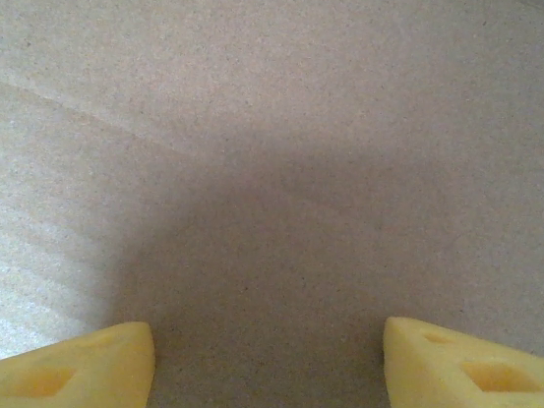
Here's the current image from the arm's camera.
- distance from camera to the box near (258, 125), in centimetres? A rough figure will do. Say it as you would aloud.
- ten centimetres
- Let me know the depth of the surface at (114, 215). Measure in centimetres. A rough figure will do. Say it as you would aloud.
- ten centimetres
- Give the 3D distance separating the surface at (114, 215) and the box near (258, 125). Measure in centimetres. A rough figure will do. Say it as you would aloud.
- four centimetres
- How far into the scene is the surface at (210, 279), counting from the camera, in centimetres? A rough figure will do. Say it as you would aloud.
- ten centimetres
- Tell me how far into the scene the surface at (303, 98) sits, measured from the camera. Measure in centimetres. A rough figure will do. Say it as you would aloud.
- ten centimetres
